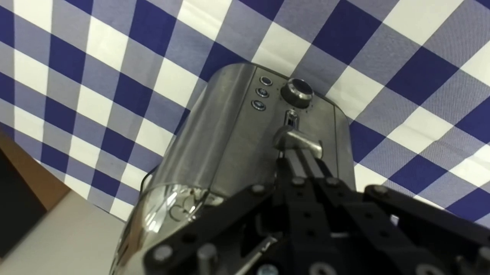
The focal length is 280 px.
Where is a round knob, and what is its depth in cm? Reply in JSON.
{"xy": [296, 91], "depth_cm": 23.2}
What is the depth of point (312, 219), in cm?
9.5
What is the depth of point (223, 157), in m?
0.173
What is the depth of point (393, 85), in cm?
26.4
